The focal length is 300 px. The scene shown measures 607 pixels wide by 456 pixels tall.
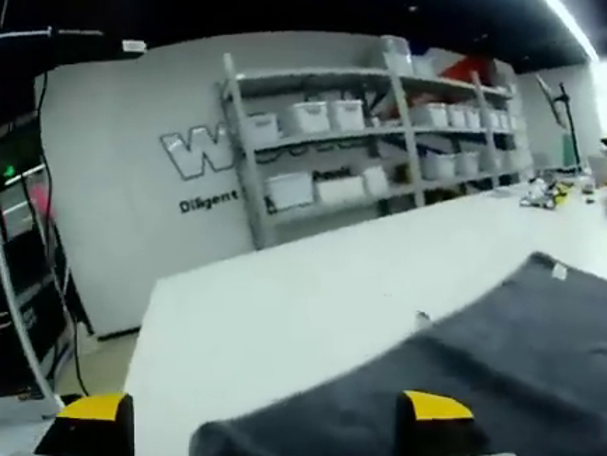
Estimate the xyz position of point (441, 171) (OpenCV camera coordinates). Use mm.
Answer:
(1504, -643, 2954)

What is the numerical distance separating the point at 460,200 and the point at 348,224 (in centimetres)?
171.4

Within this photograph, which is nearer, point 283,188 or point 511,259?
point 511,259

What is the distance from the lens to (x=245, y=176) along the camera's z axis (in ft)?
8.351

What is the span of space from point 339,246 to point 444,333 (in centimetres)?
55.2

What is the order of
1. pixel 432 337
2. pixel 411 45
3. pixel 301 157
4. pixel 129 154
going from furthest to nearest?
pixel 411 45 > pixel 301 157 > pixel 129 154 > pixel 432 337

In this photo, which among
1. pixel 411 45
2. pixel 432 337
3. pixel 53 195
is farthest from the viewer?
pixel 411 45

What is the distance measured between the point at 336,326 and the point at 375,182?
8.117ft

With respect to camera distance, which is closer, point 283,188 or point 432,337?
point 432,337

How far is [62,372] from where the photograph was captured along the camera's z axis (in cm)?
148.0

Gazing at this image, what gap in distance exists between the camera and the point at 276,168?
107.99 inches

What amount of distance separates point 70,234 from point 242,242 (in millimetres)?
1550

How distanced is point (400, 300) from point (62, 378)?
7.819ft

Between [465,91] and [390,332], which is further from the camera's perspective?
[465,91]

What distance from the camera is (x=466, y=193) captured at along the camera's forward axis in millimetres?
3555

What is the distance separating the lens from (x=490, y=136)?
10.047 ft

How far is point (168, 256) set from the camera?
7.829 ft

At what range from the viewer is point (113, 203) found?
6.846 ft

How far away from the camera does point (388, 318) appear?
0.443 metres

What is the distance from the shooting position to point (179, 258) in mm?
2433

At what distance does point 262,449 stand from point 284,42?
10.815ft

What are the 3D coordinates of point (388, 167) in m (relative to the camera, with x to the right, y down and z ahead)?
(0.944, -0.684, 3.168)

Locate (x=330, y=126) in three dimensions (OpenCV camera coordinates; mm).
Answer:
(235, -819, 2301)
